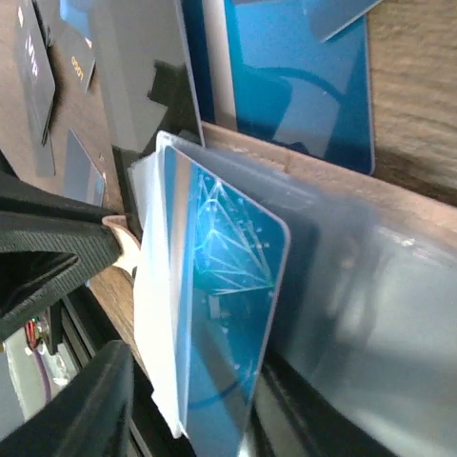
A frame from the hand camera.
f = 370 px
Identify whether the blue credit card at 284,88 is left or right of the gripper in the image.
right
tell me up or down in the wrist image to point at the blue credit card at 284,88
up
What horizontal-and-vertical displacement aligns the gripper with the thin dark card at 76,49? In centimetres, please.
left: 5.4; up: 7.4
Would the hand remain short of the thin dark card at 76,49 following a 25 cm forward move along its axis? True or false?
false
4.2 cm forward along the gripper axis — would that still leave it short of the blue credit card at 284,88? True or false?
false
